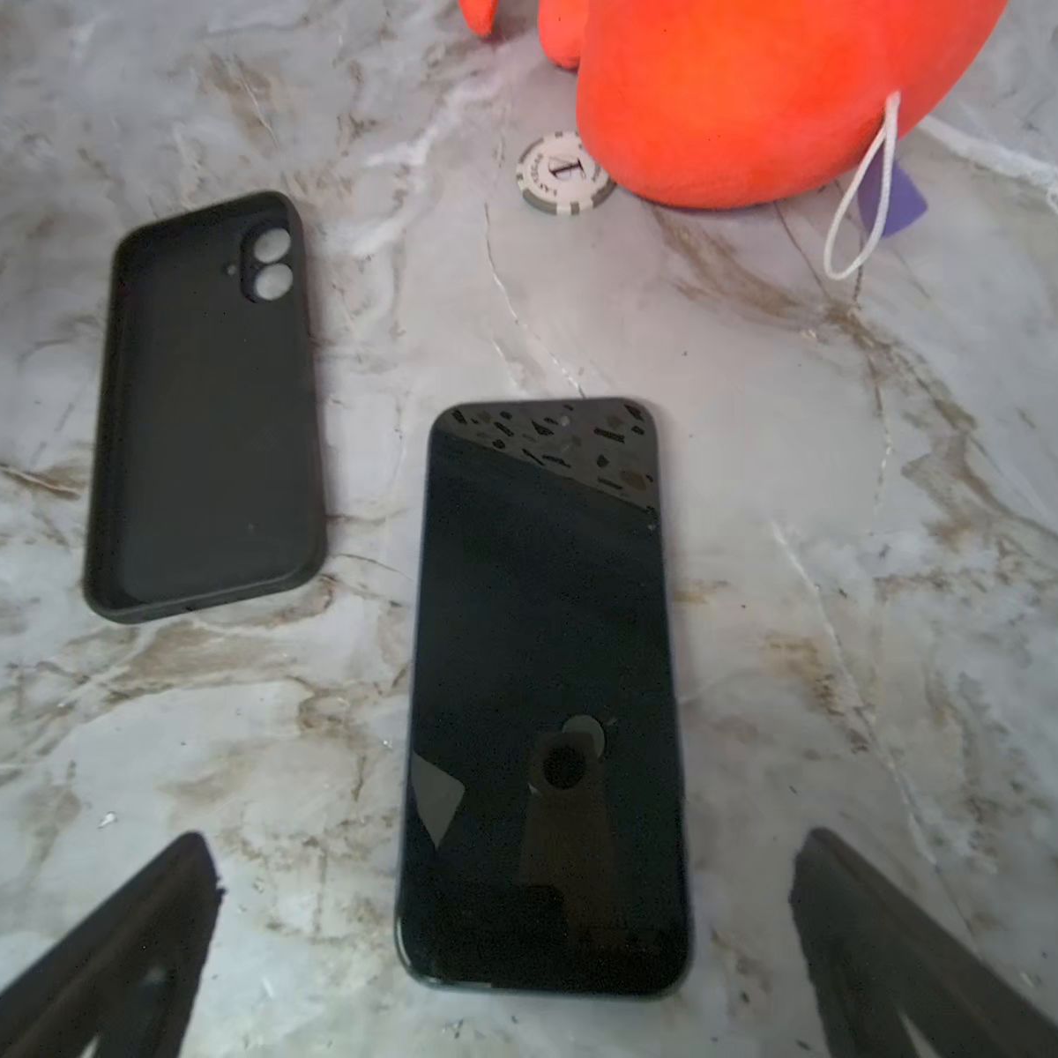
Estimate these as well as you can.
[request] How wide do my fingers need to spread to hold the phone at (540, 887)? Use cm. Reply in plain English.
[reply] The estimated width of the phone at (540, 887) is 7.0 centimeters.
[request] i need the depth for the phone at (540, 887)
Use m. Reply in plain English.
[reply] Measured from the camera, the phone at (540, 887) is 0.144 meters away.
